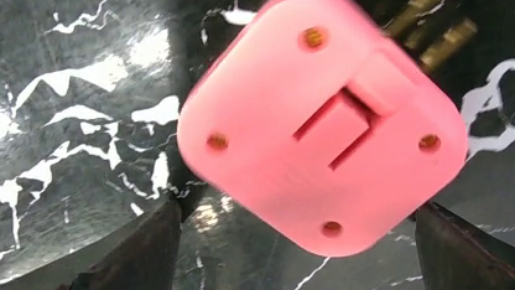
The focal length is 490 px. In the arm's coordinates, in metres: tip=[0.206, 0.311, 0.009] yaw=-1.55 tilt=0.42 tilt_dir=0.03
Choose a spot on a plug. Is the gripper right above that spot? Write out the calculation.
Plug: pixel (322, 135)
Going straight down, the gripper lands at: (296, 210)
Offset right in the picture: about 0.007 m
Offset up in the picture: about 0.033 m
Picture right, in the arm's axes = (cos(yaw), sin(yaw)) = (cos(-1.55), sin(-1.55)) = (0.021, -1.000)
Picture up, in the arm's axes = (-sin(yaw), cos(yaw)) = (1.000, 0.021)
Move = offset right * picture right + offset up * picture up = 0.007 * (0.021, -1.000) + 0.033 * (1.000, 0.021) = (0.033, -0.006) m
New position = tip + move = (0.206, 0.311) + (0.033, -0.006) = (0.239, 0.305) m
Length of the move = sqrt(0.033^2 + (-0.006)^2) = 0.034 m
Lined up (within 0.02 m)? 0.034 >= 0.02, so no
